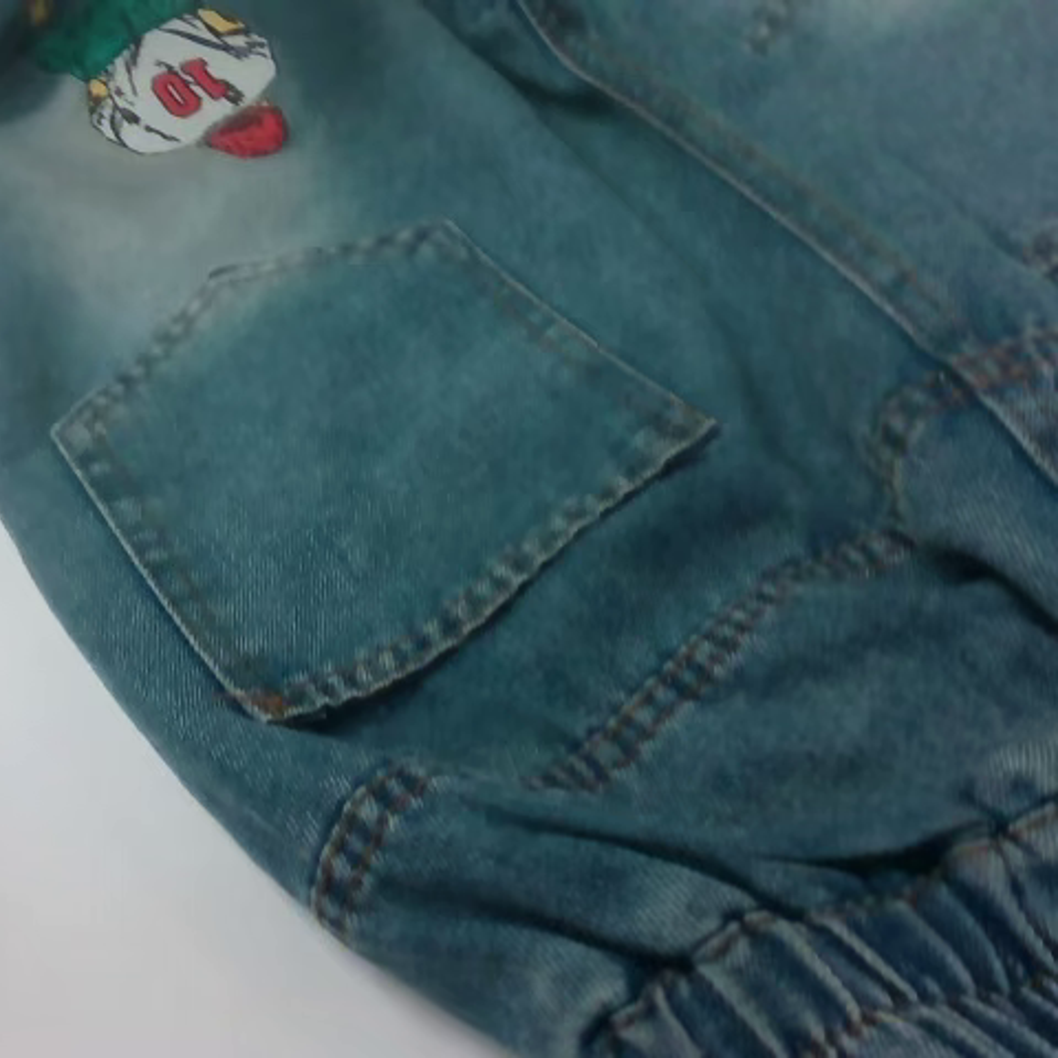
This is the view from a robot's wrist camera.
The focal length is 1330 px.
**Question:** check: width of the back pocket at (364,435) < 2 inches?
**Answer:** no

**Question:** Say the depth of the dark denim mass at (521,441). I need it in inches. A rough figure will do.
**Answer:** 12 inches

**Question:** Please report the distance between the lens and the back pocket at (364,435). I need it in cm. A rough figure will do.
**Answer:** 32 centimetres

